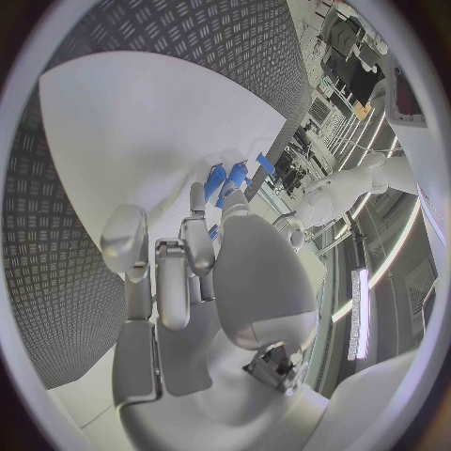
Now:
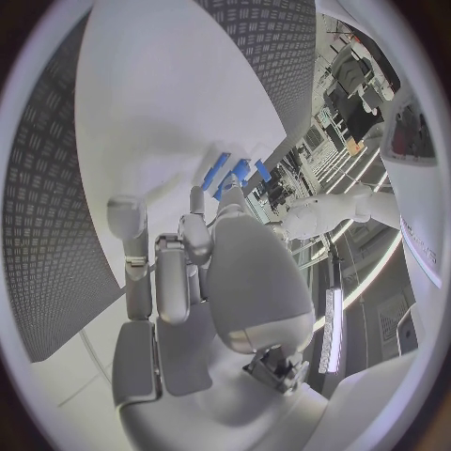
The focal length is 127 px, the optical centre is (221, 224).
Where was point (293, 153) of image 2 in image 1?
[300, 133]
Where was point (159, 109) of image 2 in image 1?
[136, 159]
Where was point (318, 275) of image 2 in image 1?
[344, 254]
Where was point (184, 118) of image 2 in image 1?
[163, 154]
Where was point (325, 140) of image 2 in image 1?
[332, 110]
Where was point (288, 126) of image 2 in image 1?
[286, 110]
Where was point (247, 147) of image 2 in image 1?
[242, 148]
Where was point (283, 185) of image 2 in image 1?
[296, 167]
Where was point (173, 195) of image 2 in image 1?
[175, 217]
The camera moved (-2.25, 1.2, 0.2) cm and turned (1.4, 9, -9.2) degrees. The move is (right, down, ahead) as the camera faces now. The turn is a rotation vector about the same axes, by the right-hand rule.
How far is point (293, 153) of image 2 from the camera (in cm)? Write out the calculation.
Match in image 1: (300, 133)
Lens distortion: too large to triangulate
Depth ≈ 64.3 cm
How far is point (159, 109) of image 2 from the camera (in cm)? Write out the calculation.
Match in image 1: (136, 159)
Lens distortion: too large to triangulate
Depth ≈ 5.6 cm
